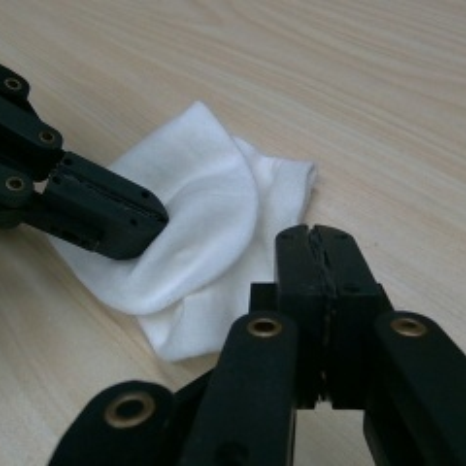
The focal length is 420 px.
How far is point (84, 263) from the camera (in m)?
0.160
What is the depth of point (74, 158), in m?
0.141
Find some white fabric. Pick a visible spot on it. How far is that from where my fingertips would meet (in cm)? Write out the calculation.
Where the fingertips would meet: at (306, 257), depth: about 11.2 cm
White fabric: at (232, 191), depth: about 15.8 cm
Ahead = object depth - fingertip depth = 15.8 - 11.2 = 4.6 cm
Right of the fingertips: about -2.4 cm
Down from the fingertips: about -2.2 cm
Distance = sqrt(ahead^2 + right^2 + down^2) = sqrt(4.6^2 + (-2.4)^2 + (-2.2)^2) = 5.6 cm
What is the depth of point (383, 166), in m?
0.182
